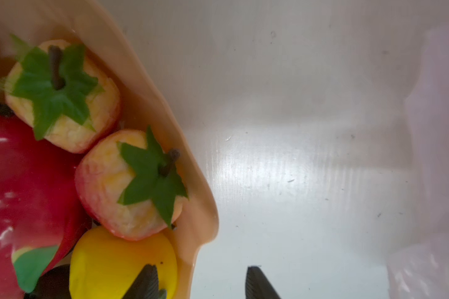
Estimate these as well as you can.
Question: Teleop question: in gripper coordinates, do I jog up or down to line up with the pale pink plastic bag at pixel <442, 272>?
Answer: down

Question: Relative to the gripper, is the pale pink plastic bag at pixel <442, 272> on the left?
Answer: No

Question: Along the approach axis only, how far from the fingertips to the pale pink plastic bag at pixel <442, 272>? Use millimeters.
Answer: 48

